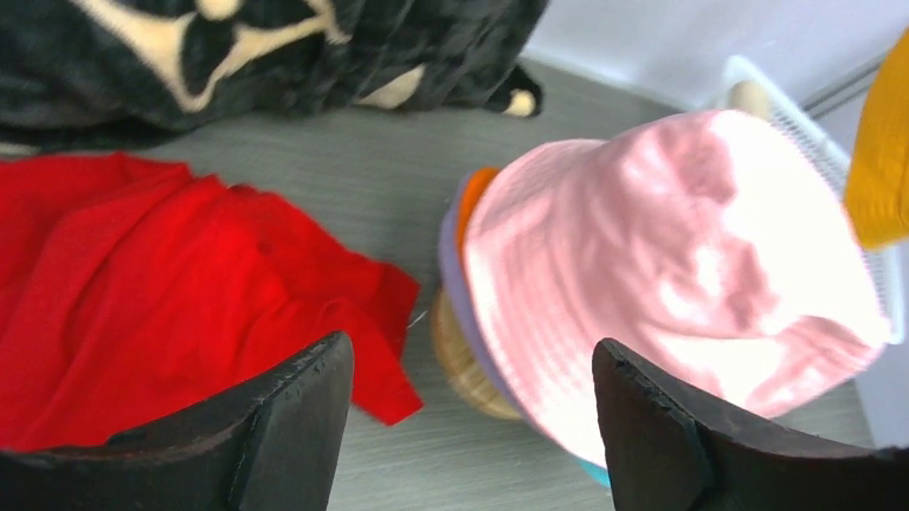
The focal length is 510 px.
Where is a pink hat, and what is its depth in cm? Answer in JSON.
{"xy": [661, 239], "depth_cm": 23.0}
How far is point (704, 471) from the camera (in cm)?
7.4
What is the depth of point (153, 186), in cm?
30.1
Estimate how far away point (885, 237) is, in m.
0.465
